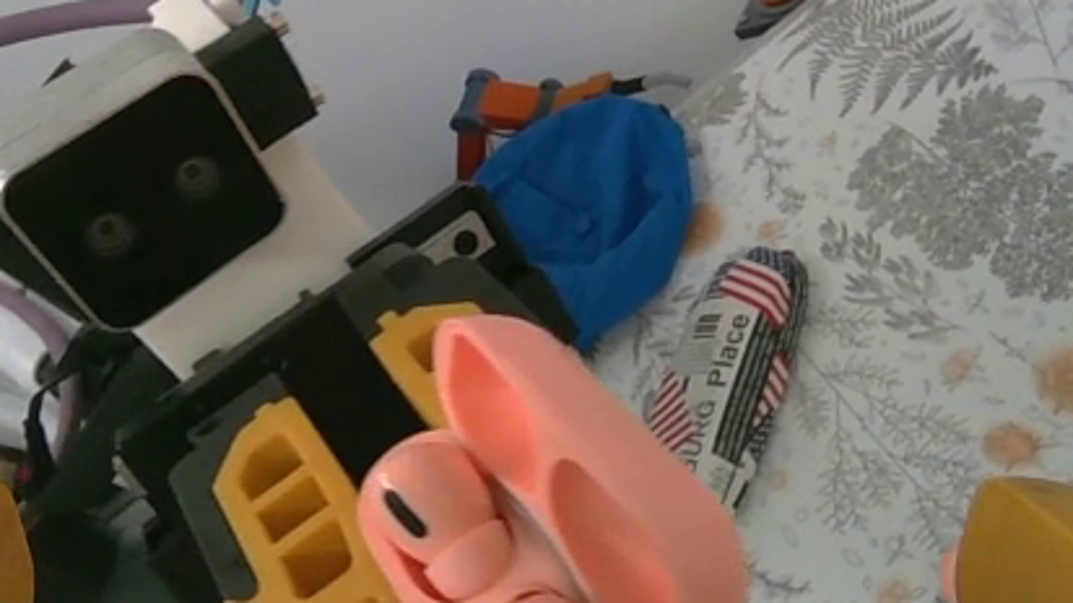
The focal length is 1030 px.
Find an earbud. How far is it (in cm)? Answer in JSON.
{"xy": [429, 492], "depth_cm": 13.6}
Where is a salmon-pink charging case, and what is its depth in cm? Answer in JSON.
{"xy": [617, 531], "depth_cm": 11.7}
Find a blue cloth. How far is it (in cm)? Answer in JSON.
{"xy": [593, 188], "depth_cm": 68.8}
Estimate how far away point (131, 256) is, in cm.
18.7
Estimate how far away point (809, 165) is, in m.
0.609
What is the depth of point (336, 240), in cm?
22.7
